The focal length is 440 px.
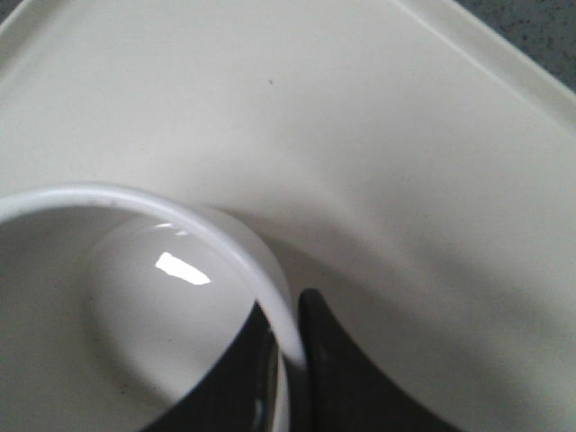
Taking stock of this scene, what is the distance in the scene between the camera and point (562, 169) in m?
0.187

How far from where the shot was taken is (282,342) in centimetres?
9.1

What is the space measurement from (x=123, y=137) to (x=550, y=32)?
19.2cm

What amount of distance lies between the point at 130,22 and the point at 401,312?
170 millimetres

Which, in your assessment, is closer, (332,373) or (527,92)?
(332,373)

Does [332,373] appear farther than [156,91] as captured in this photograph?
No

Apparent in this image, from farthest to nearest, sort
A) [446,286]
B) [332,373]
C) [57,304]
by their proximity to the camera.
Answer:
[446,286]
[57,304]
[332,373]

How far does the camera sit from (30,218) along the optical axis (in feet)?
0.331

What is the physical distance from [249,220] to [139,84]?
0.077 m

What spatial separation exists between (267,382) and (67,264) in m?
0.102

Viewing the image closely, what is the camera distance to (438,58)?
0.193 meters

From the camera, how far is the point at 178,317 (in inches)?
6.96

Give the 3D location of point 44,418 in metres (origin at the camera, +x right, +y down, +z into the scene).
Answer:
(-0.074, 0.065, 0.137)

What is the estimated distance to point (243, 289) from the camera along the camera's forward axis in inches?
6.85

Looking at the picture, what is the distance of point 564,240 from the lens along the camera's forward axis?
0.603 feet

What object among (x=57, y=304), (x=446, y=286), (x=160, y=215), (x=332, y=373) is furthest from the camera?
(x=446, y=286)

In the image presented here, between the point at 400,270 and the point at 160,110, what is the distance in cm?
12.2

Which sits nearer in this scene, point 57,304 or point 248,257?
point 248,257

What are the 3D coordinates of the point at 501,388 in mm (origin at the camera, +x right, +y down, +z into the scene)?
(86, 73, 178)

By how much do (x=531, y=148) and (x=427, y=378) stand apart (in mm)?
105

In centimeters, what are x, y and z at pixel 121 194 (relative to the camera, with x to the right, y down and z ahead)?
(-3.6, -0.2, 9.7)

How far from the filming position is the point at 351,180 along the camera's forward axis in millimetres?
187

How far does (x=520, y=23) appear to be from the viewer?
0.650 feet
